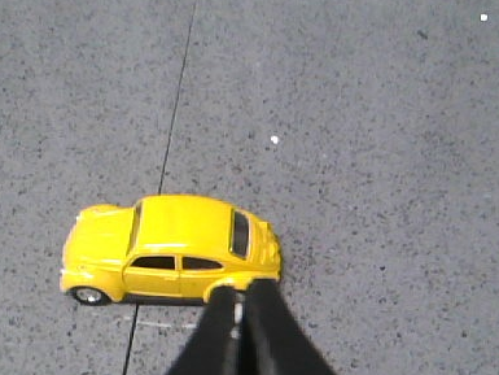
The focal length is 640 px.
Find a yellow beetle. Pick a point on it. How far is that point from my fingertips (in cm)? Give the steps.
Where the fingertips would meet: at (254, 331), depth ≈ 11.7 cm
Yellow beetle: at (169, 245), depth ≈ 28.6 cm
Ahead = object depth - fingertip depth = 28.6 - 11.7 = 16.9 cm
Right of the fingertips ≈ -3.4 cm
Down from the fingertips ≈ 0.8 cm
Distance = √(ahead² + right² + down²) = √(16.9² + (-3.4)² + 0.8²) = 17.3 cm
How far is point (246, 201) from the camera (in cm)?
35.0
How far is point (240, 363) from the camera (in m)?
0.088
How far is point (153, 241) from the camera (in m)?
0.288
